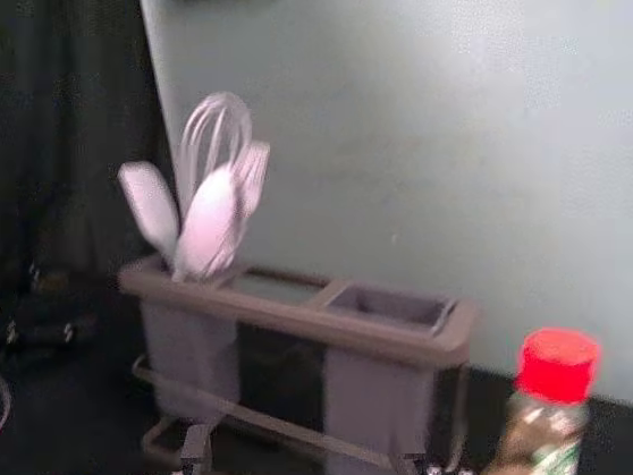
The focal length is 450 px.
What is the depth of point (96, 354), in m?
0.52
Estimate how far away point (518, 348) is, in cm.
75.0
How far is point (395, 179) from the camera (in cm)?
76.4
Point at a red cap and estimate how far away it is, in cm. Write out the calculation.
Pixel: (558, 357)
Endpoints: (547, 400), (566, 330)
Size in pixels = √((566 - 547)² + (400 - 330)²) = 73 px
Real size ≈ 3.6 cm
Distance = focal length × real size / size in pixels = 450 × 3.6 / 73 = 22.2 cm
